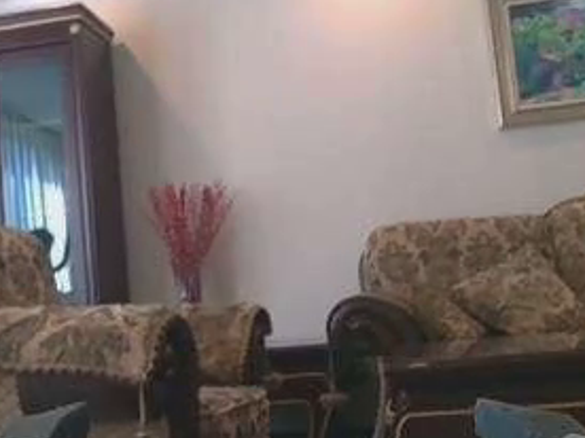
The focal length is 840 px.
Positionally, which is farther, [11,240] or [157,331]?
[11,240]

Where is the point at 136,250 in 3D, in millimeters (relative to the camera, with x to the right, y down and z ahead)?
(-749, 153, 3973)

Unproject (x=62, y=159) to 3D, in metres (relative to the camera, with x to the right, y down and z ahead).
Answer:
(-1.024, -0.264, 3.668)

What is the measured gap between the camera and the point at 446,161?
380.1cm

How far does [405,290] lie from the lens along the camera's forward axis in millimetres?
3027

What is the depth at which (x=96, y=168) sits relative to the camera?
3733mm

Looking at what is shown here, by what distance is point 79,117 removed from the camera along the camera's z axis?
3.647m

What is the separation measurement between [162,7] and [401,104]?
4.161 ft

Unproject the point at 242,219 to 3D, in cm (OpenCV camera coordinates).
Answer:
(-23.6, 0.1, 390.6)

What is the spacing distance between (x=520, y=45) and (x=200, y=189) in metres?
1.587

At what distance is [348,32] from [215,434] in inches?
101.38

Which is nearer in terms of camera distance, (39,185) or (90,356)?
(90,356)

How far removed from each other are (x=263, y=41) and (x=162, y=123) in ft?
2.055

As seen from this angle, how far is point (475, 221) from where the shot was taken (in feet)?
11.466

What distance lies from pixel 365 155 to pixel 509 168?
0.637m

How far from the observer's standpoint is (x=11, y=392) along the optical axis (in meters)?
1.455

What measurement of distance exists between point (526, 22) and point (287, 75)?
1.099m

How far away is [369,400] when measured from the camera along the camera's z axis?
2.860m

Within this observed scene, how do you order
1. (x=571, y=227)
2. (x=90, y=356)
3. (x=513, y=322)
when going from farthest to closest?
(x=571, y=227), (x=513, y=322), (x=90, y=356)

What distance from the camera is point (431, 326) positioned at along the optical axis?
293.7 centimetres

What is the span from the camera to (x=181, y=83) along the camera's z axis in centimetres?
402.1

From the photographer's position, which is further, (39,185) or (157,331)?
(39,185)

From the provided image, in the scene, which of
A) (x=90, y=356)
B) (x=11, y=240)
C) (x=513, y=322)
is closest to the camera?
(x=90, y=356)
